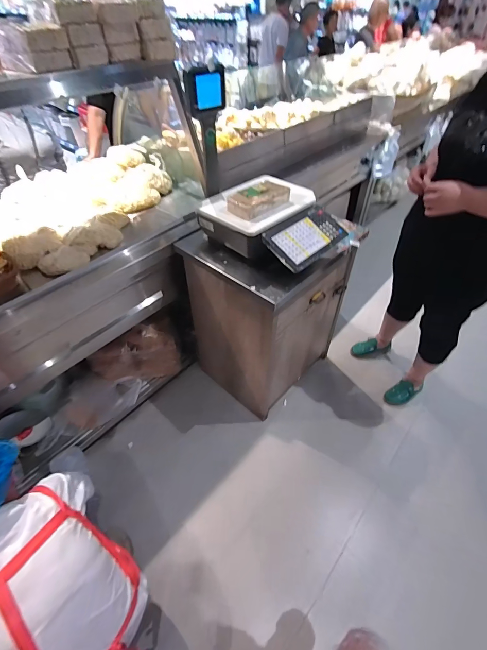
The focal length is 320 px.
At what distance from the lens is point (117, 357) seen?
144.7 cm

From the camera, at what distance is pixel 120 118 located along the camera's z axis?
59.99 inches

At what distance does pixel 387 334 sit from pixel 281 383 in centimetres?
67.6

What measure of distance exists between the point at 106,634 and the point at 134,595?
0.100 meters

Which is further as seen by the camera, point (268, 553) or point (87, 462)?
point (87, 462)

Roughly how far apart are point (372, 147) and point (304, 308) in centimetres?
171.8

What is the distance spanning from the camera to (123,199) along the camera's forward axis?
1364 millimetres

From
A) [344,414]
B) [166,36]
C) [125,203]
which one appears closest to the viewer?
[166,36]

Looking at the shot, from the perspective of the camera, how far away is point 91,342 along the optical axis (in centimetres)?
122.2

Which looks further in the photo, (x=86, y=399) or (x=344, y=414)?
(x=344, y=414)

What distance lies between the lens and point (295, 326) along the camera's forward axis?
1213 millimetres

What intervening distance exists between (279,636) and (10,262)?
59.59 inches

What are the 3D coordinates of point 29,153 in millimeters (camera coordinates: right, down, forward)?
(-1296, -1034, 1910)

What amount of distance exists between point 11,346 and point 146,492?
0.833m

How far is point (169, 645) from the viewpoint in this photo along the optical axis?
39.61 inches

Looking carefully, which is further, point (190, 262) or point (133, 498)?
point (133, 498)

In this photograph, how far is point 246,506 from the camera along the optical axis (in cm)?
126.0

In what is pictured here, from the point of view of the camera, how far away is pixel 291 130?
5.561ft

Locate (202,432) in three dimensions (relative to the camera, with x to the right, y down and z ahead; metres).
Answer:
(-0.199, 0.523, 1.534)

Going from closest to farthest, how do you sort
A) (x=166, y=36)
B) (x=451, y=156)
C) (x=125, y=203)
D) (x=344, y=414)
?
(x=451, y=156) → (x=166, y=36) → (x=125, y=203) → (x=344, y=414)

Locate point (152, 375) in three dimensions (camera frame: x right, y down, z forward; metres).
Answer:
(-0.455, 0.251, 1.582)

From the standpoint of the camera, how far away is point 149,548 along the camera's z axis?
130.9cm

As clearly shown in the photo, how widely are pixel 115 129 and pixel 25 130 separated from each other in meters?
0.774
